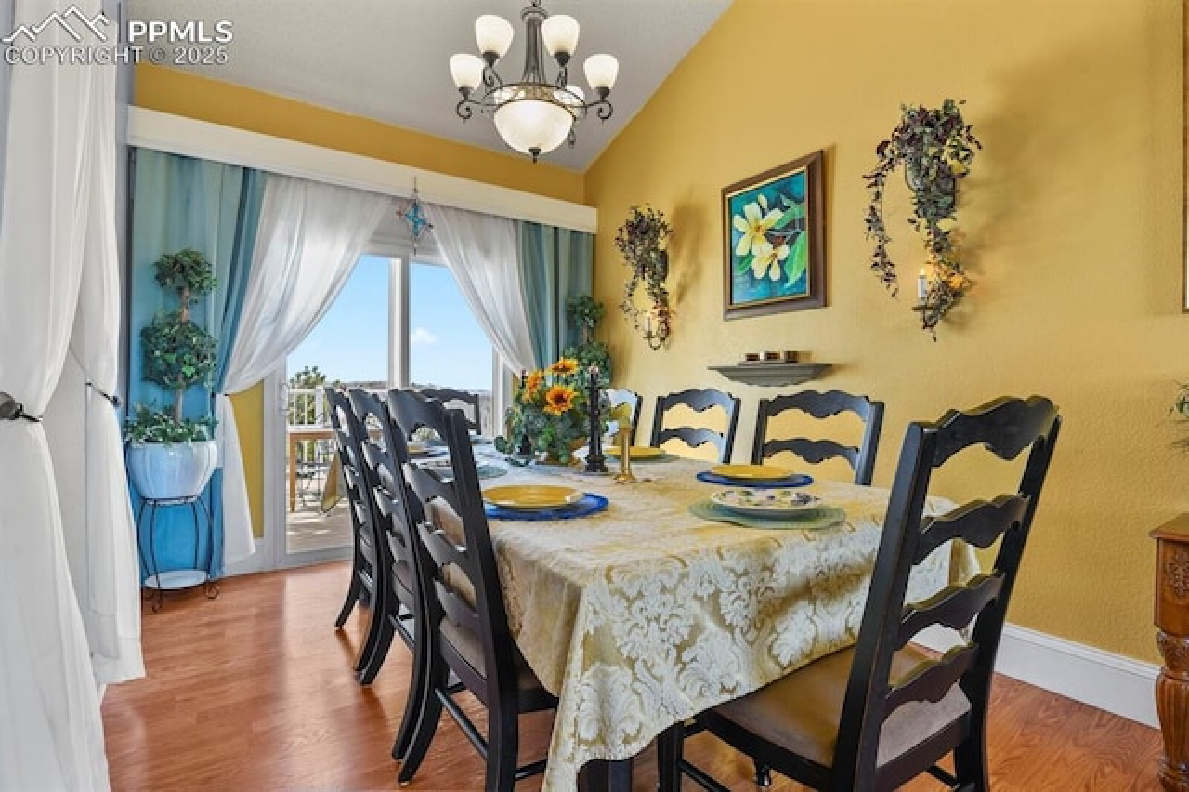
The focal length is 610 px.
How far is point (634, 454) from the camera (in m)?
2.268
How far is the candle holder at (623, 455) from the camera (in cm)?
180.4
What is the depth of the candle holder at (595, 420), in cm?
195.9
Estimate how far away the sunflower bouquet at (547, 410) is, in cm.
202.5
